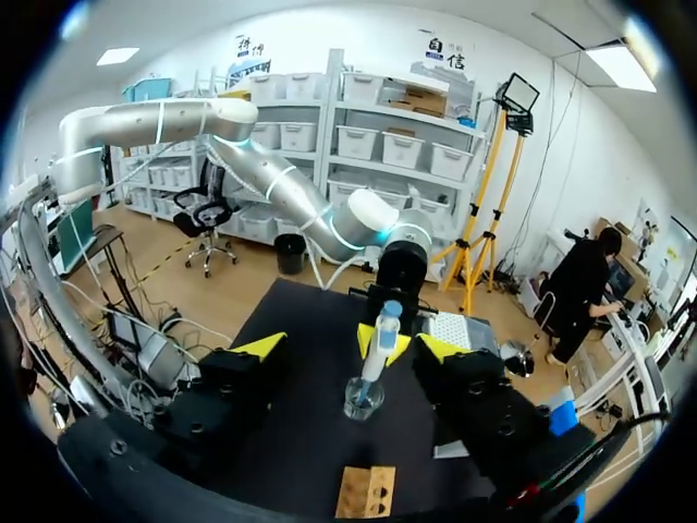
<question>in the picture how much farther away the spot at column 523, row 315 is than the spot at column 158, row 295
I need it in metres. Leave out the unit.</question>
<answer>0.40</answer>
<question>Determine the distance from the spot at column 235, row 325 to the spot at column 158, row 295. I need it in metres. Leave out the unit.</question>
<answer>0.83</answer>
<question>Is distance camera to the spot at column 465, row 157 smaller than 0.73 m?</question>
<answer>No.</answer>
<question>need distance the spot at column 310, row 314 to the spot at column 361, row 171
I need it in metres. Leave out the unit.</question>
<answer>1.66</answer>
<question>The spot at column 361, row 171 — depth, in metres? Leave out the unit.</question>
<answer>1.97</answer>
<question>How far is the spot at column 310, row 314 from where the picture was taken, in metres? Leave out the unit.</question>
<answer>0.58</answer>
